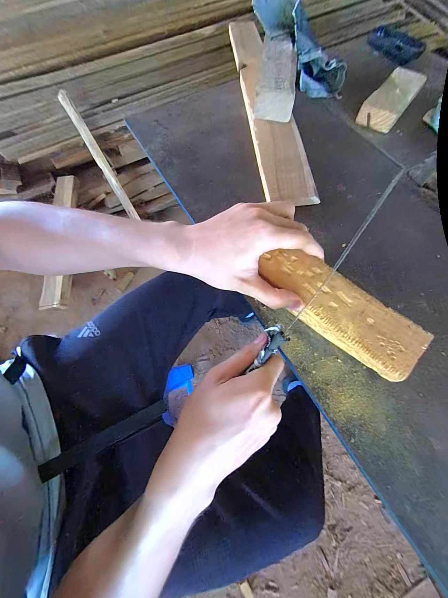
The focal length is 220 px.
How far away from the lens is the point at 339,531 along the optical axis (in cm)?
74.9

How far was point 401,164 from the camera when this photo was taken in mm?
351

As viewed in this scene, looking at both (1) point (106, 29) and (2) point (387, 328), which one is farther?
(1) point (106, 29)

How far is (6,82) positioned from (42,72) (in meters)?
0.150

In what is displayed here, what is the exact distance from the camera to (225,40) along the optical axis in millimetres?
1003

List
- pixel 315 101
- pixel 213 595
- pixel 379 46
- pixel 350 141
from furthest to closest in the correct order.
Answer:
pixel 213 595 > pixel 379 46 > pixel 315 101 > pixel 350 141

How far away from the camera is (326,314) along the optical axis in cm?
21.0

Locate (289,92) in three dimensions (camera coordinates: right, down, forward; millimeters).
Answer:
(96, -301, 326)

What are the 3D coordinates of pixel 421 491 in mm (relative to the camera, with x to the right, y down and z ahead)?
(171, 166, 192)

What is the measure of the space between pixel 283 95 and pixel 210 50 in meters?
1.081

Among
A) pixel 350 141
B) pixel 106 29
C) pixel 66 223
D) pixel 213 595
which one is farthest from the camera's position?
pixel 106 29

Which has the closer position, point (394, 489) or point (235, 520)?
point (394, 489)

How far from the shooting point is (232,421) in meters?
0.180

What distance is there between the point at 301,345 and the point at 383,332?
0.074m

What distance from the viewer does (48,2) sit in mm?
823

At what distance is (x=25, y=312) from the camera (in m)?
1.042

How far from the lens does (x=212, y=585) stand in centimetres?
33.5

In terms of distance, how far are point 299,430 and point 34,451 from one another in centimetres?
56.4

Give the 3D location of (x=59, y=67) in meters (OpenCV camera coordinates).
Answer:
(-0.672, -0.946, 0.910)

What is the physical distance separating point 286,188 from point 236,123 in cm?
18.0

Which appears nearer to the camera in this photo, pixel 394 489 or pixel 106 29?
pixel 394 489

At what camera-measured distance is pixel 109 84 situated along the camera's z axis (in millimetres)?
970

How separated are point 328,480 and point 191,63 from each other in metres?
1.815
